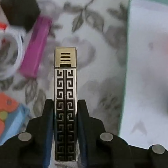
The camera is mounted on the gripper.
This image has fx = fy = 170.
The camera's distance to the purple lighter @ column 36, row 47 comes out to 20 centimetres.
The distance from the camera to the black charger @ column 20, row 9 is 19 centimetres.
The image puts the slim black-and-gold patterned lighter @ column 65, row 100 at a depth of 10 centimetres.
